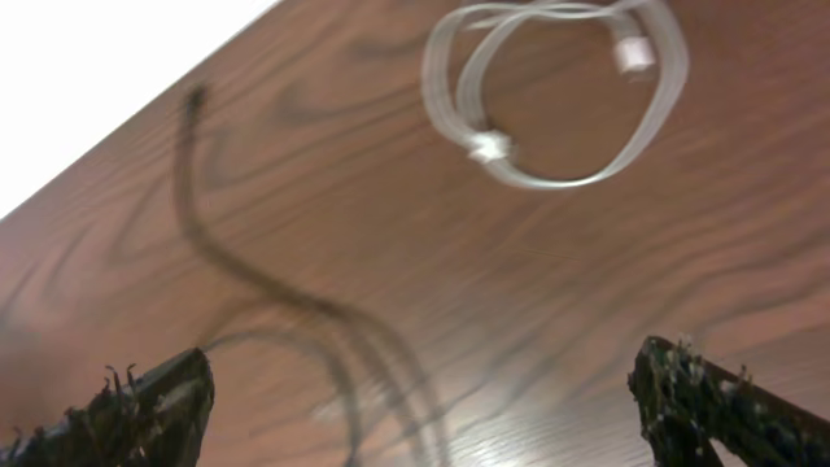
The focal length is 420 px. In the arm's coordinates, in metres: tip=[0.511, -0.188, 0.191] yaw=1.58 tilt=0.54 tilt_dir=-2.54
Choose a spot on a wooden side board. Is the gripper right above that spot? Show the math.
Wooden side board: at (523, 283)
Spot straight below the gripper: (506, 289)
Gap right in the picture ≈ 0.011 m
Gap up in the picture ≈ 0.005 m
Picture right, in the arm's axes = (cos(yaw), sin(yaw)) = (cos(1.58), sin(1.58)) = (-0.009, 1.000)
Picture up, in the arm's axes = (-sin(yaw), cos(yaw)) = (-1.000, -0.009)
Move = gap right × picture right + gap up × picture up = 0.011 × (-0.009, 1.000) + 0.005 × (-1.000, -0.009) = (-0.005, 0.011) m
Goal = tip + move = (0.511, -0.188) + (-0.005, 0.011) = (0.506, -0.177) m
Length of the move = √((-0.005)² + 0.011²) = 0.012 m
Lined up (within 0.02 m)? 0.012 < 0.02, so yes
